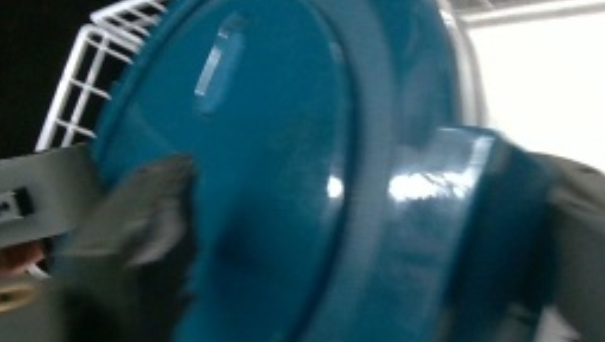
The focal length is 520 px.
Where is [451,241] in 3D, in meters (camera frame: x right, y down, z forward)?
(0.023, 0.011, 0.079)

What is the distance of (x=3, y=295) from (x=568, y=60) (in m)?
0.368

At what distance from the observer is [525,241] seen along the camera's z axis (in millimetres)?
74

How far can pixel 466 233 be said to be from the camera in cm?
7.8

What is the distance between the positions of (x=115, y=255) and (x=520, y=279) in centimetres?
5.7

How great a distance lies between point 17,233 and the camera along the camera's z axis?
0.537 ft

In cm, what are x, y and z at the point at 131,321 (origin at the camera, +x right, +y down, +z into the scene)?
(-2.3, 2.0, 7.1)

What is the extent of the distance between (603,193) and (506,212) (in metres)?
0.014

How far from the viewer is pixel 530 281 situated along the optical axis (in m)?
0.077

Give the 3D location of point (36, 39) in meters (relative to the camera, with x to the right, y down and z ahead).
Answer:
(-0.560, -0.279, 1.090)

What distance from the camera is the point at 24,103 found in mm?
1093

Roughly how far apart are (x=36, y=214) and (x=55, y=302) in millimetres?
107

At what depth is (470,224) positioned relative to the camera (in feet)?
0.258

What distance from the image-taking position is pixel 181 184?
90 mm

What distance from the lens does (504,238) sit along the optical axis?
7.8cm

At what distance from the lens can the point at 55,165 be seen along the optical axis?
0.513ft
